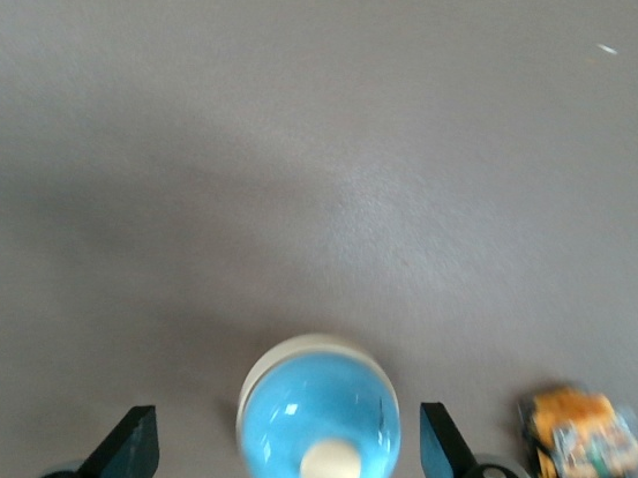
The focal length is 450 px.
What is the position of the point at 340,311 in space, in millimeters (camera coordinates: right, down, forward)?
(9, 29, 178)

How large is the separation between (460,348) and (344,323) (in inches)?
1.98

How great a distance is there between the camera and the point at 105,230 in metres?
0.167

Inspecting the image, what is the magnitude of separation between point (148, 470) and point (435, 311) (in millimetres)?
119

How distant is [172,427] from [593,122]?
0.210m

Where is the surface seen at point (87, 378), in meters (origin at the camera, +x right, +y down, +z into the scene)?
(-0.090, 0.054, 0.171)

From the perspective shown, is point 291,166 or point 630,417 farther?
point 630,417

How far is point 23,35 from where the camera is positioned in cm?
15.8

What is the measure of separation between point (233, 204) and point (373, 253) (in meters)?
0.057

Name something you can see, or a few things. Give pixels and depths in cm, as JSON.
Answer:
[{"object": "bell", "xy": [317, 433], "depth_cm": 14.4}]

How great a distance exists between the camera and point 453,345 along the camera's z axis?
0.184 metres

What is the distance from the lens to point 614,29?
0.178 metres

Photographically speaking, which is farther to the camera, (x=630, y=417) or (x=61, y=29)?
(x=630, y=417)

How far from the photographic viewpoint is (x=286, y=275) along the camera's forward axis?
0.574 feet

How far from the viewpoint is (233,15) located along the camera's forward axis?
0.164 metres

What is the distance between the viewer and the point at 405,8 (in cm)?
17.0

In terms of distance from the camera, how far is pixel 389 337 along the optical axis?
181mm
